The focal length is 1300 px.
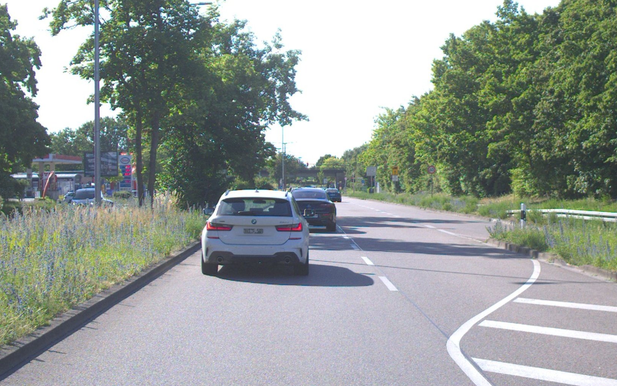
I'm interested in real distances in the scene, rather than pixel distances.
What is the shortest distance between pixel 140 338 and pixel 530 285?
8824 mm

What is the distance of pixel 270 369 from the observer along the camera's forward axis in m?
10.9

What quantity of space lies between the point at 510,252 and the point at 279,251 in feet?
34.7

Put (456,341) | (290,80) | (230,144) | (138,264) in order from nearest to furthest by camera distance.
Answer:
(456,341)
(138,264)
(230,144)
(290,80)

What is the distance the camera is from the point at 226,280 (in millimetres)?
20492

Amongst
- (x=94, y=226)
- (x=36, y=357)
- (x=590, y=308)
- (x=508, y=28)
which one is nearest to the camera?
(x=36, y=357)

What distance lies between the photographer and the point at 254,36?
6961 centimetres

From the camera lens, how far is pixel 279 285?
19895 mm

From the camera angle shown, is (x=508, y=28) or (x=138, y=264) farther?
(x=508, y=28)

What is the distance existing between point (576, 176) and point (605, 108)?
13514 millimetres

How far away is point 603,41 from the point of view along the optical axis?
61.8m

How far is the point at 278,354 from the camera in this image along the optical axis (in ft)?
38.6

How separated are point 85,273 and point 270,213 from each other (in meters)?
4.59

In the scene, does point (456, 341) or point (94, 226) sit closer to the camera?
point (456, 341)

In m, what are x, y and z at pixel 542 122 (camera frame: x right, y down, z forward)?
(12.64, -3.77, 70.23)

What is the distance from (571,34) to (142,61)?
969 inches

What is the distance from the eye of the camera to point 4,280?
48.9 ft

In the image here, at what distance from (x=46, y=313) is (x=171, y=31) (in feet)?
93.3

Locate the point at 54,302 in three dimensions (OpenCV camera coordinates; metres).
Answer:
(-2.69, 1.15, 13.81)

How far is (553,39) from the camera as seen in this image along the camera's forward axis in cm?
7051

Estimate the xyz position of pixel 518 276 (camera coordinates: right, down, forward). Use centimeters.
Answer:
(354, 140, 2194)

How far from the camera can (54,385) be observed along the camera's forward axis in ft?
32.5

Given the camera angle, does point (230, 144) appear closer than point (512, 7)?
Yes
